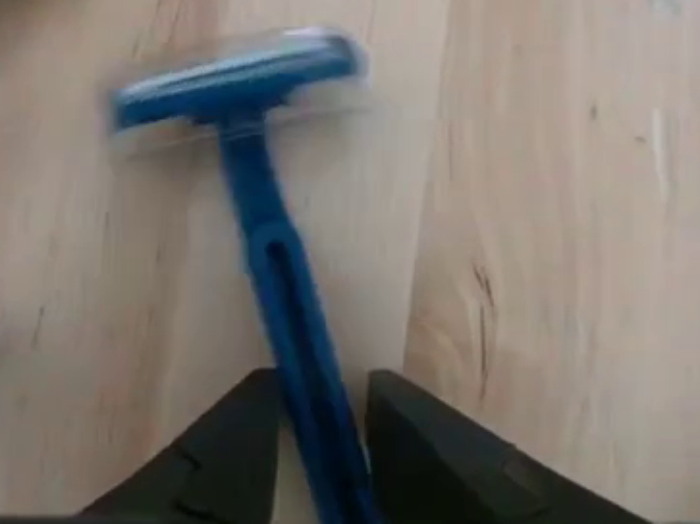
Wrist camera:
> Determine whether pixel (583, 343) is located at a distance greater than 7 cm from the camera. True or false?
true
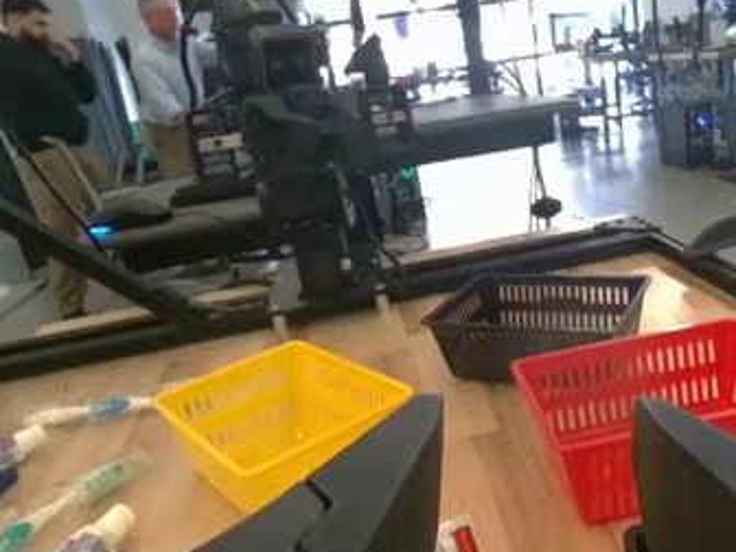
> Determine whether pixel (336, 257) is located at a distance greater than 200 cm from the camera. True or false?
false
